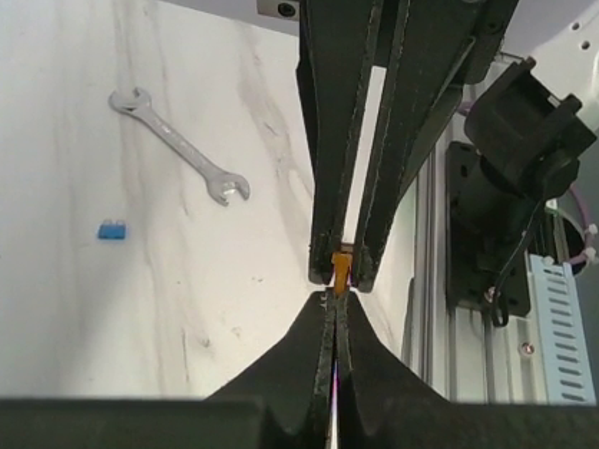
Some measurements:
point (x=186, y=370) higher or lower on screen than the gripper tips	lower
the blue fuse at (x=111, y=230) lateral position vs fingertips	left: 0.159m
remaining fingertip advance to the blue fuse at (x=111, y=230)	0.183m
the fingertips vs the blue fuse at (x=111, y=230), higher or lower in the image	lower
